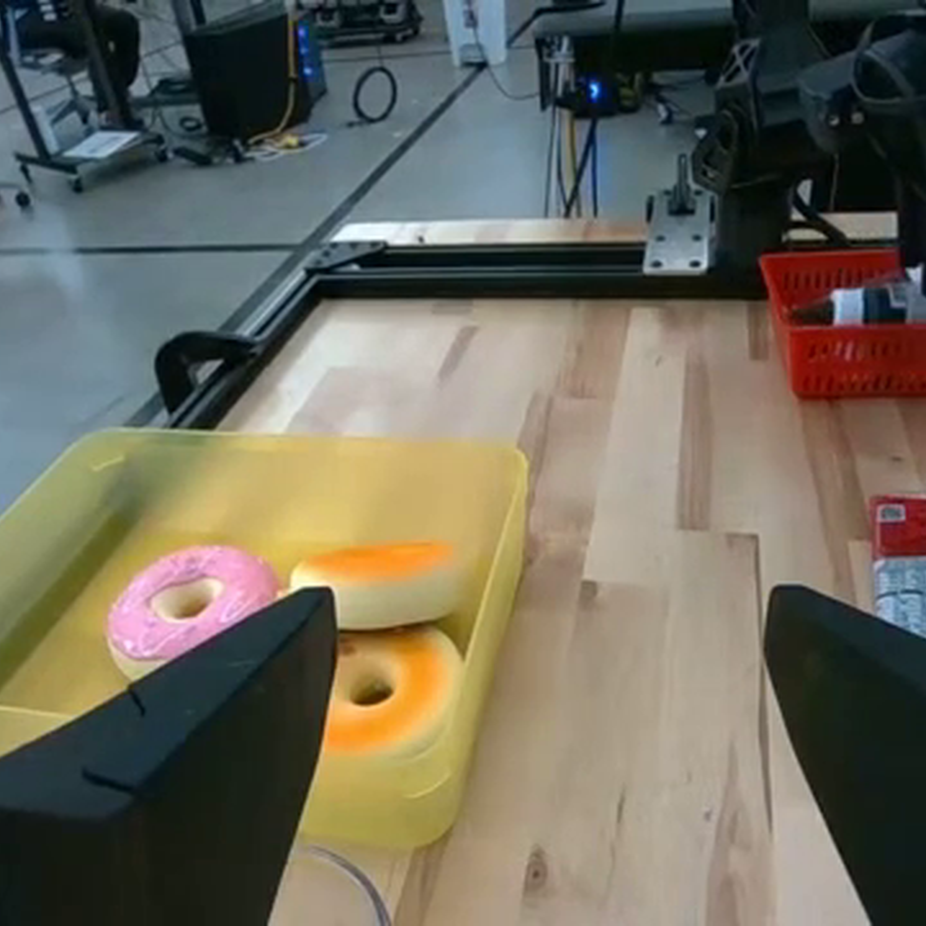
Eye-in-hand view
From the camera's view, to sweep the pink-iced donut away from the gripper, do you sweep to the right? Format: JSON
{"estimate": "no"}

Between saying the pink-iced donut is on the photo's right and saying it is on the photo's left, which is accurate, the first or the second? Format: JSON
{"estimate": "the second"}

